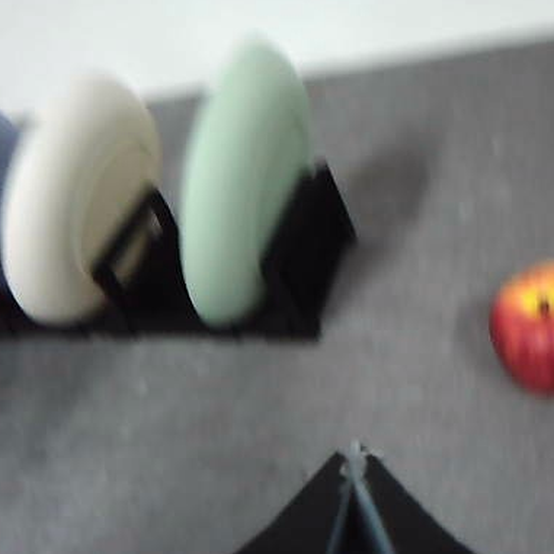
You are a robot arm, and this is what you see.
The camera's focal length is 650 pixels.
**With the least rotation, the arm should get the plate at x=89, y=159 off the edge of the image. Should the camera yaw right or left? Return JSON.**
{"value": "right"}

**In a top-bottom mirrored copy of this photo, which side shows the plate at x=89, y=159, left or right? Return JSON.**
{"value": "left"}

